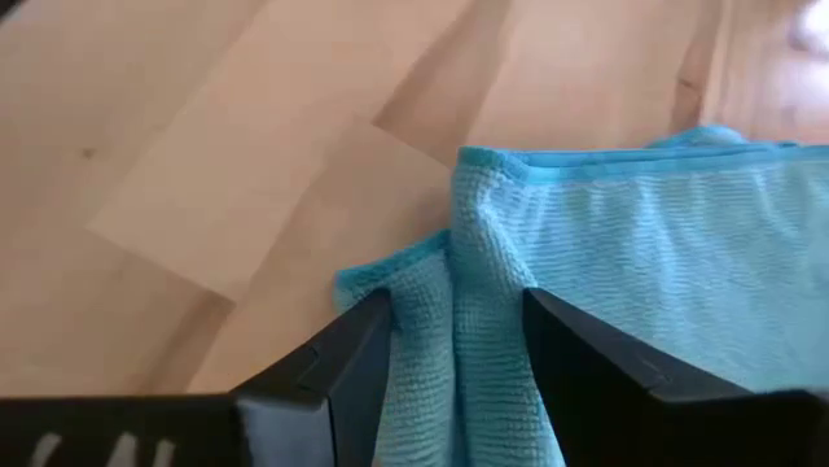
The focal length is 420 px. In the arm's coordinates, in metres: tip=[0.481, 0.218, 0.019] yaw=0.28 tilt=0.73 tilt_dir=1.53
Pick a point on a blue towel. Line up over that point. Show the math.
Blue towel: pixel (669, 234)
Where the gripper would land: (454, 310)
Error right in the image ≈ 0.081 m
Error up in the image ≈ 0.030 m
Image right, in the arm's axes = (cos(yaw), sin(yaw)) = (cos(0.28), sin(0.28)) = (0.961, 0.276)
Image up, in the arm's axes = (-sin(yaw), cos(yaw)) = (-0.276, 0.961)
Move = error right * image right + error up * image up = 0.081 * (0.961, 0.276) + 0.030 * (-0.276, 0.961) = (0.070, 0.051) m
Target = tip + move = (0.481, 0.218) + (0.070, 0.051) = (0.551, 0.269) m
Distance to move = sqrt(0.070^2 + 0.051^2) = 0.087 m
Lined up before the move (within 0.02 m)? 0.087 >= 0.02, so no
